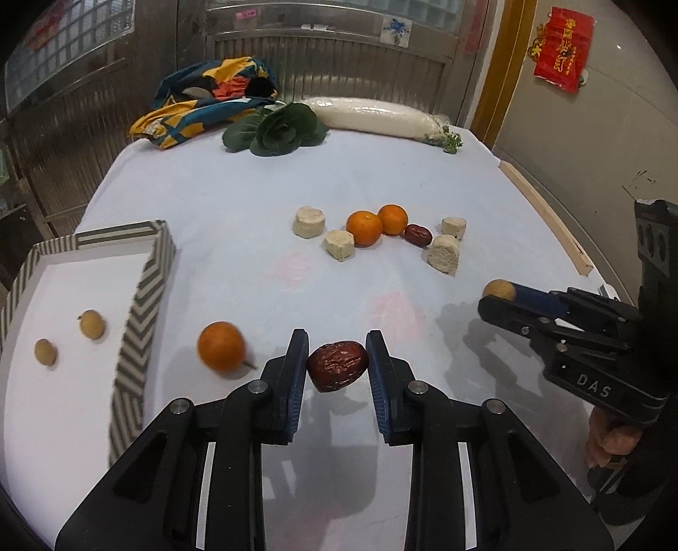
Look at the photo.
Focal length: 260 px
the wrinkled red date at (337, 364), width
Tell me briefly.
=> The wrinkled red date at (337, 364): about 2.7 centimeters.
If I'm looking through this camera, how far away is the colourful cloth? Answer in a sentence.
=> I'd say 40.8 centimeters.
Check which of the wrinkled red date at (337, 364) and the orange fruit at (220, 341) is farther from the camera. Tell me briefly.
=> Farther: the orange fruit
